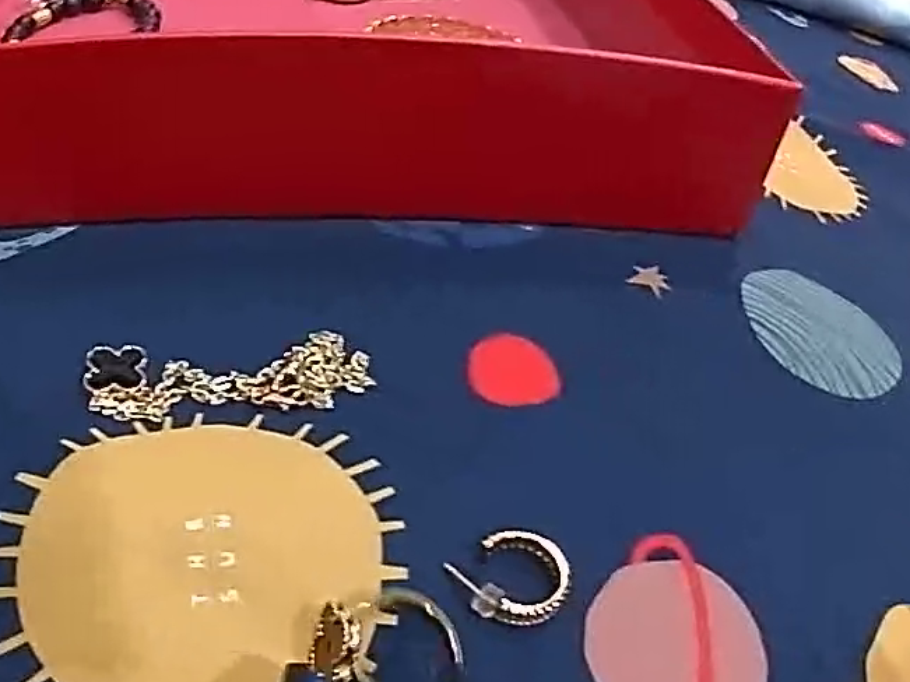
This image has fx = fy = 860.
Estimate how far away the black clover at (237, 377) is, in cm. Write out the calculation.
Real size ≈ 5.7 cm
Edge pixels: (84, 389), (369, 368)
Apparent size = √((369 − 84)² + (389 − 368)²) = 286 px
Depth = focal length × real size ÷ apparent size = 860 × 5.7 ÷ 286 = 17.1 cm
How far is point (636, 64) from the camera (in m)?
0.172
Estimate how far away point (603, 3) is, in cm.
28.2
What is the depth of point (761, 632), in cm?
14.4
